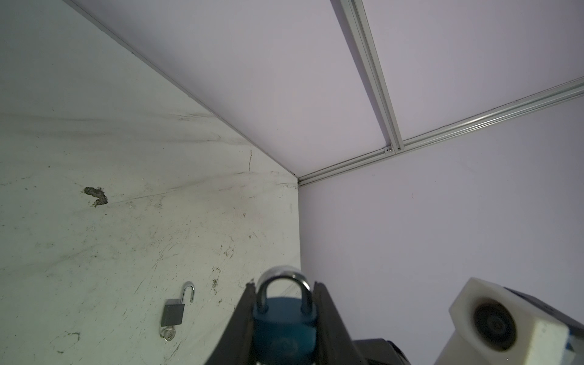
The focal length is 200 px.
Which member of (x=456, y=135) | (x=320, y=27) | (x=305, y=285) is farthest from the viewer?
(x=456, y=135)

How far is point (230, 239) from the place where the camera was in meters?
0.487

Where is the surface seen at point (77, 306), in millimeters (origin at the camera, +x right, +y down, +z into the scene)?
(-265, 150, 259)

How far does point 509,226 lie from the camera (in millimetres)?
505

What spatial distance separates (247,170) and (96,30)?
0.392m

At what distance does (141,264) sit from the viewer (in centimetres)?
32.8

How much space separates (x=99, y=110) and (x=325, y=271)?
0.716 meters

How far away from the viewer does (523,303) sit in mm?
102

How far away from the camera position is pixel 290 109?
0.569m

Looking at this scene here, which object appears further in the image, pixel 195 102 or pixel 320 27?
pixel 195 102

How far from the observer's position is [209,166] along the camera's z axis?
0.491 metres

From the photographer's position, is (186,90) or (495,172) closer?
(186,90)

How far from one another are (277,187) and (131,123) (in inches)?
17.29

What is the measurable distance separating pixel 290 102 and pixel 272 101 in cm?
4.9

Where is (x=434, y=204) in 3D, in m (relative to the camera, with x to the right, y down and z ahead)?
(0.436, 0.069, 0.606)

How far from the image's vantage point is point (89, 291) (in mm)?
271

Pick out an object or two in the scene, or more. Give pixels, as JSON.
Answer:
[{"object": "silver shackle", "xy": [280, 271]}]

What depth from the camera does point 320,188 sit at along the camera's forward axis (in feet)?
2.759
